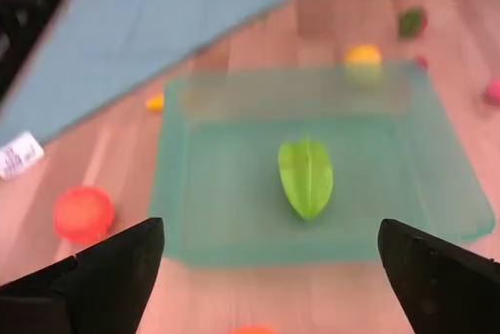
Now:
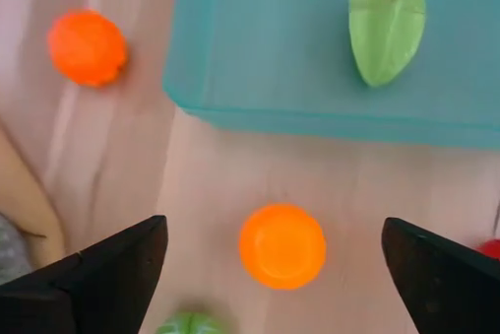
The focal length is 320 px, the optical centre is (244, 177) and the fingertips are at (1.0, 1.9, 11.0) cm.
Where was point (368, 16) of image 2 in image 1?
[293, 172]
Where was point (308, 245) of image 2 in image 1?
out of view
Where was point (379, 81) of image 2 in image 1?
[311, 213]
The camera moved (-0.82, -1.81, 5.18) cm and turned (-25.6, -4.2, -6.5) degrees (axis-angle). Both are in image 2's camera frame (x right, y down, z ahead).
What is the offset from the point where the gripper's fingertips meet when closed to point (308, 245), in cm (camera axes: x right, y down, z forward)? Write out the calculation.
In image 1: out of view, so can't triangulate
Depth ≈ 17.6 cm
Right of the camera = (x - centre x) × depth / focal length = (308 - 244) × 17.6 / 320 = 3.5 cm
Down from the camera = (y - centre y) × depth / focal length = (245 - 177) × 17.6 / 320 = 3.7 cm
From the fingertips = (right, down, depth) - fingertips = (3.5, 3.7, 17.6) - (1.0, 1.9, 11.0) = (2.5, 1.8, 6.6) cm
Is that point where the fingertips would close? no
